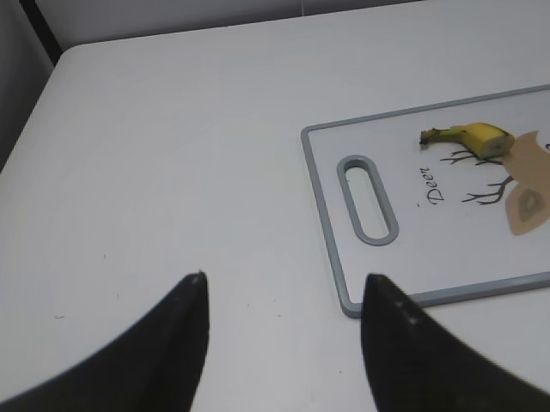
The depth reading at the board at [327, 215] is 0.404 m.
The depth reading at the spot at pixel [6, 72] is 0.595 m.
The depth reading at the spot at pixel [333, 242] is 0.383 m.
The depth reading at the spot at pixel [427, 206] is 0.397 m.
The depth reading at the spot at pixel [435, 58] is 0.548 m.
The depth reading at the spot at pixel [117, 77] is 0.614 m.
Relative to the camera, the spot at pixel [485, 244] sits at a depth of 0.366 m.
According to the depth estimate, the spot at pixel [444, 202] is 0.398 m from the camera.
